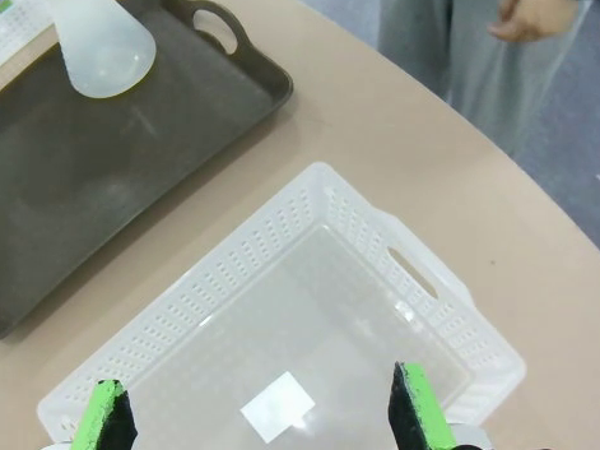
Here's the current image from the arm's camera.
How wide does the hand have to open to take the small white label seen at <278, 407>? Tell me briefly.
Just about 2.0 in.
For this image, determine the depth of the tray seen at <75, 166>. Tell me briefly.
18.0 in from the camera.
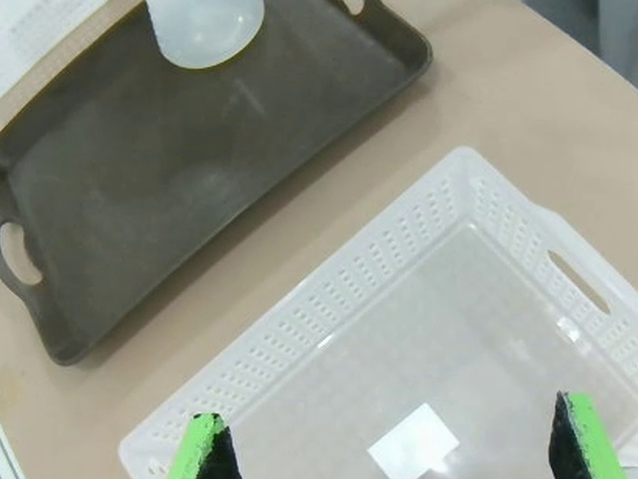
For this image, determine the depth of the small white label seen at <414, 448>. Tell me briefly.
14.3 in from the camera.
